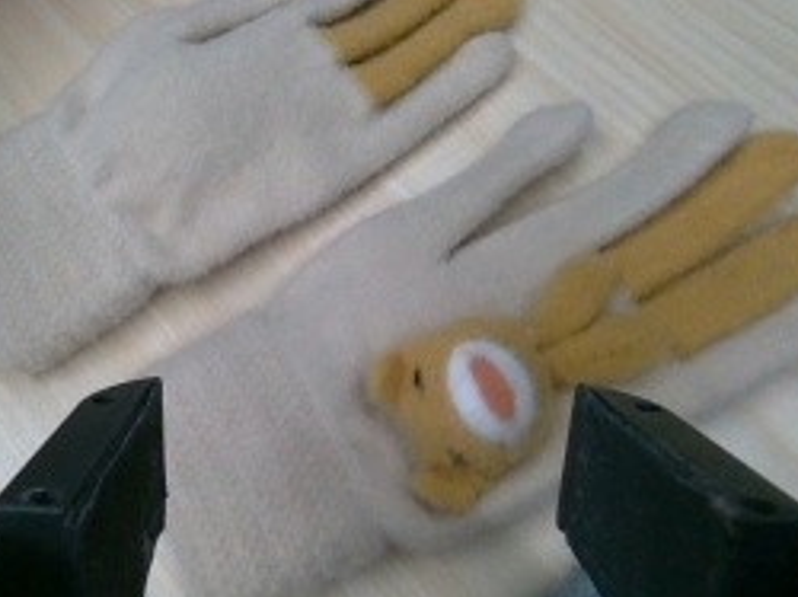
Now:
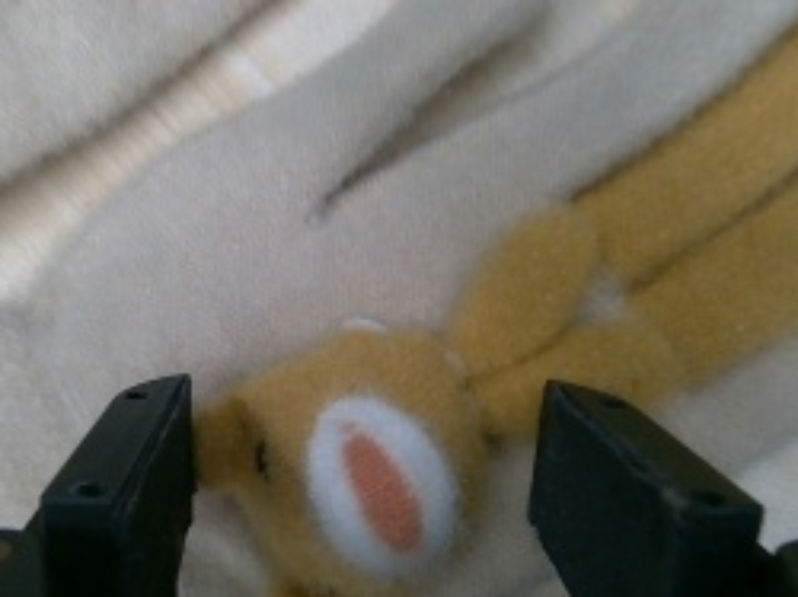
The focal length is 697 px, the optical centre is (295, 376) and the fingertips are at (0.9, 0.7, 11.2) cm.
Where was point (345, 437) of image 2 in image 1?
[469, 357]
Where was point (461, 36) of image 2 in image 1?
[528, 163]
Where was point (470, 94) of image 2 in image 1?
[535, 196]
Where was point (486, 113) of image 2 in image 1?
[545, 206]
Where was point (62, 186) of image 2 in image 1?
[282, 252]
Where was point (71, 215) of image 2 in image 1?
[287, 267]
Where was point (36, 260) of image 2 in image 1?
[267, 290]
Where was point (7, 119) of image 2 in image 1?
[260, 209]
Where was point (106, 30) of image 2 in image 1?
[320, 163]
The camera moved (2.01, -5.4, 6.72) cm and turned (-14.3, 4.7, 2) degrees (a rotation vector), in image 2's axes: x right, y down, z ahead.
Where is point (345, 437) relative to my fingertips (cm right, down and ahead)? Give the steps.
Match in image 1: (469, 357)
Lens distortion: small
Without the rotation = (469, 357) rotated by (14.3, -4.7, -2) degrees = (411, 174)
Parallax in y = 174 - 437 = -263 px
Pixels from centre = 174 - 376 = -202 px
Depth = (focal length · move down - pixels from centre · move ahead) / parallax = (697 · (-5.4) - (-202) · 6.72) / (-263) = (-3763.8 - (-1357.44)) / (-263) = -2406.36 / (-263) = 9.1 cm
Right of the camera = (x - centre x) · depth / focal length = (345 - 295) · 9.1 / 697 = 0.7 cm
Down from the camera = (y - centre y) · depth / focal length = (437 - 376) · 9.1 / 697 = 0.8 cm
From the fingertips = (right, down, depth) - fingertips = (0.7, 0.8, 9.1) - (0.9, 0.7, 11.2) = (-0.2, 0.1, -2.1) cm
Between the fingers? yes
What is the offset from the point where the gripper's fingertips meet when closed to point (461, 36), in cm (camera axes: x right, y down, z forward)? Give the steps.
Match in image 1: (528, 163)
Lens distortion: small
Without the rotation = (528, 163) rotated by (14.3, -4.7, -2) degrees = (478, -47)
Parallax in y = -47 - 36 = -83 px
Pixels from centre = -47 - 376 = -423 px
Depth = (focal length · move down - pixels from centre · move ahead) / parallax = (697 · (-5.4) - (-423) · 6.72) / (-83) = (-3763.8 - (-2842.56)) / (-83) = -921.24 / (-83) = 11.1 cm
Right of the camera = (x - centre x) · depth / focal length = (461 - 295) · 11.1 / 697 = 2.6 cm
Down from the camera = (y - centre y) · depth / focal length = (36 - 376) · 11.1 / 697 = -5.4 cm
From the fingertips = (right, down, depth) - fingertips = (2.6, -5.4, 11.1) - (0.9, 0.7, 11.2) = (1.7, -6.1, -0.1) cm
Between the fingers? no
